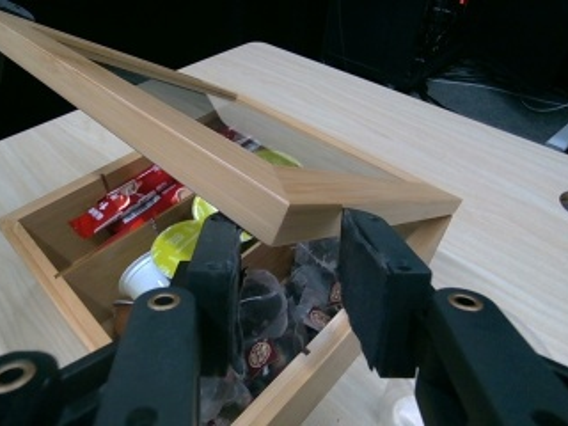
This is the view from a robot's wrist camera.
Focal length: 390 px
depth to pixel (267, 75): 593 millimeters.
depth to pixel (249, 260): 249 millimeters.
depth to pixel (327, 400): 256 millimeters.
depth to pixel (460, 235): 370 millimeters.
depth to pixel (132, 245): 256 millimeters.
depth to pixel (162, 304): 66 millimeters.
